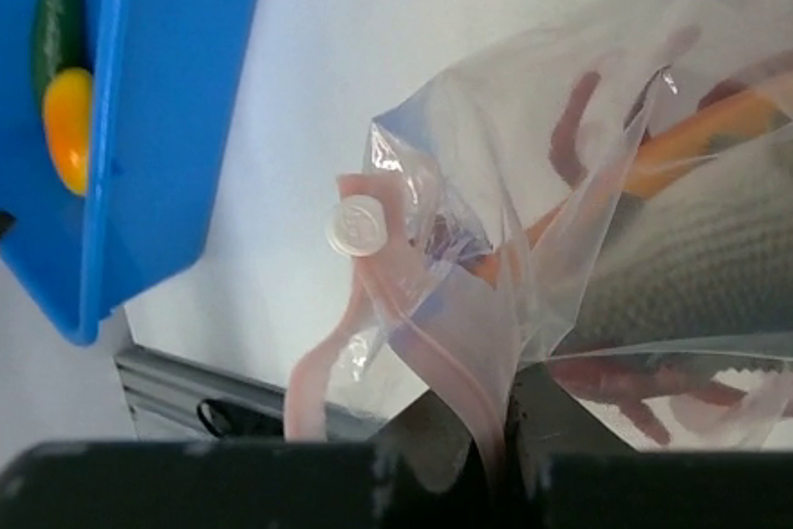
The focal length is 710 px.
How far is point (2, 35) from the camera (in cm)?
64.7
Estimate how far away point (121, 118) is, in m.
0.46
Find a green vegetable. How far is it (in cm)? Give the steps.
Pixel: (56, 29)
Endpoints: (31, 36), (85, 36)
Size in pixels = 85 - 31 = 54 px
Real size: about 4.6 cm
Distance from the camera = focal length * real size / size in pixels = 710 * 4.6 / 54 = 60.5 cm
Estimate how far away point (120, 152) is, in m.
0.48
